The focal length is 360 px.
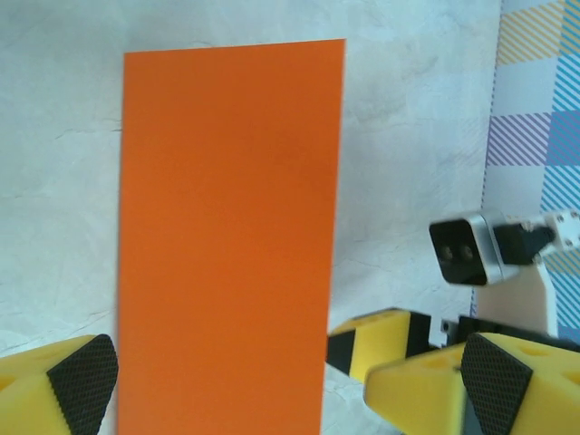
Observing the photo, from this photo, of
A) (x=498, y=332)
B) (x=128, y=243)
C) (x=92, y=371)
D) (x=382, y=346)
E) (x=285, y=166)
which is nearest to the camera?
(x=92, y=371)

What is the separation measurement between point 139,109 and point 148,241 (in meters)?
0.06

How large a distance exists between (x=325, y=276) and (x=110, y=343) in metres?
0.08

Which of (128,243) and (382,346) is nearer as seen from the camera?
(128,243)

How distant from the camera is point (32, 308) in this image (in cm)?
14.3

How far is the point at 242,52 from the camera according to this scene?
5.60 inches

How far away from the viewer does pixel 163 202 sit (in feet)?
0.52

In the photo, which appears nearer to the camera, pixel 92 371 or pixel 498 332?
pixel 92 371

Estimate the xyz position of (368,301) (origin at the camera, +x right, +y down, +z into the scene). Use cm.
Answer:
(8.1, 8.1, 34.7)

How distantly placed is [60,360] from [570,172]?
699 millimetres

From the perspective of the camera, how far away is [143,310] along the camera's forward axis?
16.4 cm

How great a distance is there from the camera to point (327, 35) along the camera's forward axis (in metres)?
0.26

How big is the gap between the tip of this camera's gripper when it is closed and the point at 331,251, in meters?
0.06

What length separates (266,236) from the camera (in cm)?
14.7

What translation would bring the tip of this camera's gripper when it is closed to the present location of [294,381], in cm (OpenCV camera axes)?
(0.3, 3.4, 5.8)

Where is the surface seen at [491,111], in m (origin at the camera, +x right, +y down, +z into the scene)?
(0.365, -0.190, 0.623)

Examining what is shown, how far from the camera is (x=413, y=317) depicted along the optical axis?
0.23m

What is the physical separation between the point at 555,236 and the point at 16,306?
0.26 meters

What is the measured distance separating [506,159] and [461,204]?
17.0cm

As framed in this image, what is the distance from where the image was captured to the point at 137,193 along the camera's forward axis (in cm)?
16.0

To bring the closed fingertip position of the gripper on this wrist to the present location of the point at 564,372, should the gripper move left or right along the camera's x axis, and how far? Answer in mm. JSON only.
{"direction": "right", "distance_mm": 55}

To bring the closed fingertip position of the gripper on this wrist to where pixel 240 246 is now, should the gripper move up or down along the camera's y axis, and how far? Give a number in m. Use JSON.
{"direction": "up", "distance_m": 0.023}

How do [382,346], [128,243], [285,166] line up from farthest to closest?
[382,346] → [128,243] → [285,166]

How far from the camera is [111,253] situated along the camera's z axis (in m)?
0.16

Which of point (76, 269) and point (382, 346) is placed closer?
point (76, 269)

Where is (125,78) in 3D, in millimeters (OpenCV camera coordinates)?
(-72, -63, 158)

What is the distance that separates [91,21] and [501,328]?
0.25m
